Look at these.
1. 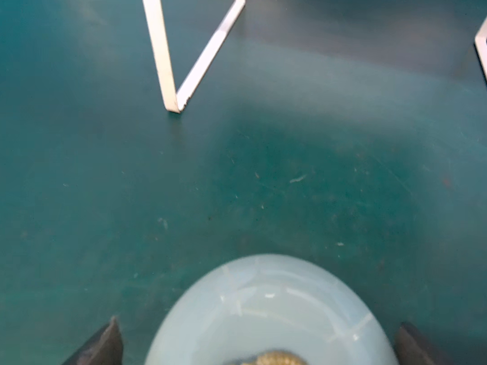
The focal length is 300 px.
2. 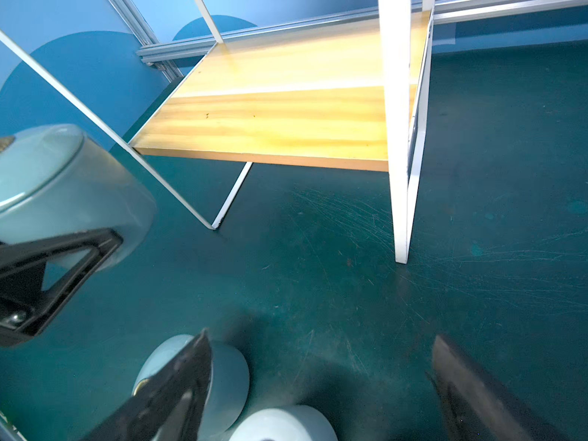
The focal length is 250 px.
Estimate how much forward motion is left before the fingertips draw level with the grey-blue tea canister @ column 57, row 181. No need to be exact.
0.08 m
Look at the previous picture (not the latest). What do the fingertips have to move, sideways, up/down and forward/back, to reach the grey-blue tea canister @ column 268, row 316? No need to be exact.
0.00 m to the right, 0.02 m up and 0.00 m back
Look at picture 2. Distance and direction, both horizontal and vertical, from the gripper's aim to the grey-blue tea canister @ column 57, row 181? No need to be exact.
0.16 m to the left and 0.03 m up
